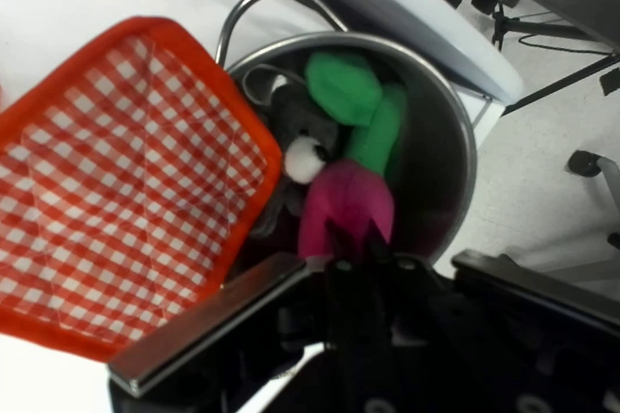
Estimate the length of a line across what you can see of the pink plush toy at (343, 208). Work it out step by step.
Physical span ≈ 3.5 cm
Edge pixels: (304, 208), (393, 208)
Apparent span = 393 - 304 = 89 px
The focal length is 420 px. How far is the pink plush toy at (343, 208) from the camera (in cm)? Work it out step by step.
Distance = focal length × physical span / apparent span = 420 × 3.5 / 89 = 16.5 cm
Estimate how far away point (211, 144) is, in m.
0.148
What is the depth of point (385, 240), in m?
0.159
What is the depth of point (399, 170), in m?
0.203
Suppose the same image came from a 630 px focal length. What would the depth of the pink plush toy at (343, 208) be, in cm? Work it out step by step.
Distance = focal length × physical span / apparent span = 630 × 3.5 / 89 = 24.8 cm
